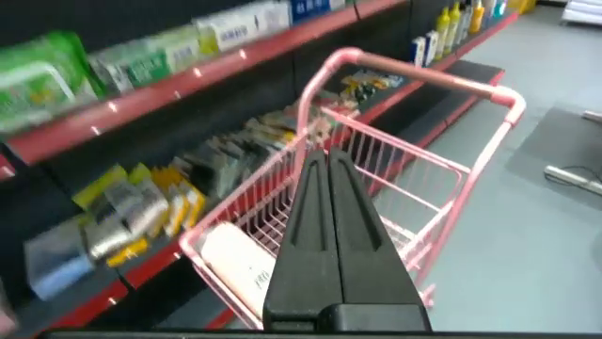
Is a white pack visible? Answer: yes
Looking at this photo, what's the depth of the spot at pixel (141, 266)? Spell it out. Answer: eight hundred twenty-one millimetres
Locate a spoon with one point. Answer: not in the image
